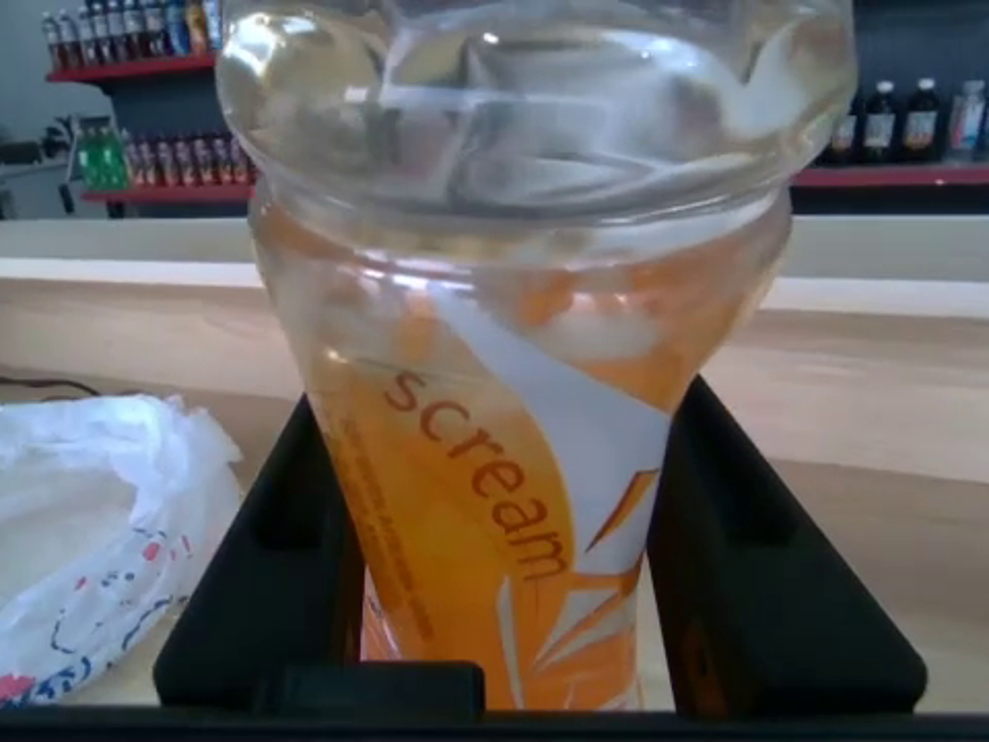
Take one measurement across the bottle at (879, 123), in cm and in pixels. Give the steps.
True span ≈ 19.3 cm
Edge pixels: (876, 164), (884, 82)
Span in pixels = √((884 − 876)² + (164 − 82)²) = 82 px
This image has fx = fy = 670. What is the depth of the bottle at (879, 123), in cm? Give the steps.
Distance from the camera = focal length × true span / span in pixels = 670 × 19.3 / 82 = 157.7 cm
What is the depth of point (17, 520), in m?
0.445
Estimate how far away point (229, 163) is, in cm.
209.7
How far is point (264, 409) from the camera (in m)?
0.617
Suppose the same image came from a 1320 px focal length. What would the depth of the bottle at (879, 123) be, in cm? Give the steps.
Distance from the camera = focal length × true span / span in pixels = 1320 × 19.3 / 82 = 310.7 cm
